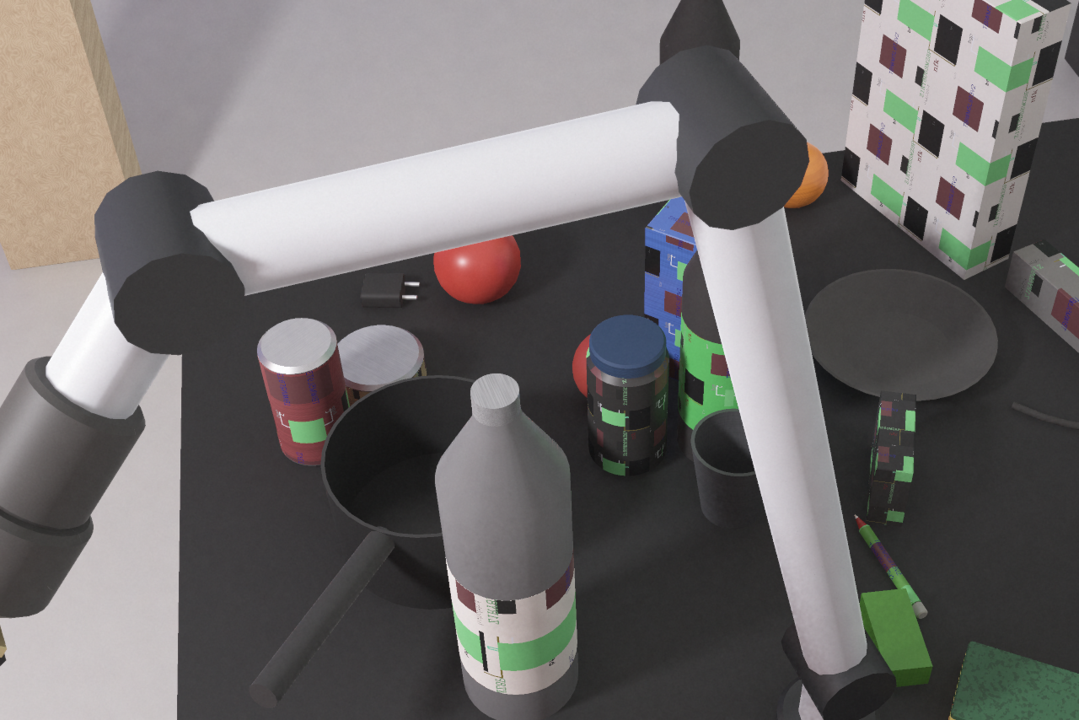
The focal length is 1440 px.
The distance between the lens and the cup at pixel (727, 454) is 4.0 feet.
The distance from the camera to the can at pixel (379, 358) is 4.3 feet.
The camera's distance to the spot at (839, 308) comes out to 4.4 feet.
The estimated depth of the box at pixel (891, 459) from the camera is 3.8 feet.
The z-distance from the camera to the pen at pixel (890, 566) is 3.8 feet.
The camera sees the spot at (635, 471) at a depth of 4.0 feet.
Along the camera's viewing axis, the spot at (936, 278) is 4.5 feet out.
